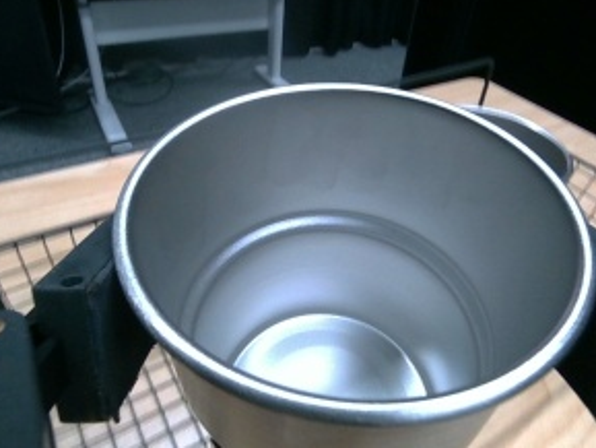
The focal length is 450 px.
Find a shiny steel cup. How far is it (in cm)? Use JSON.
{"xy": [353, 246], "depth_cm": 12.1}
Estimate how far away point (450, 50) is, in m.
1.358
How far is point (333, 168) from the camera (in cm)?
10.2
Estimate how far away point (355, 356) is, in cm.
12.7
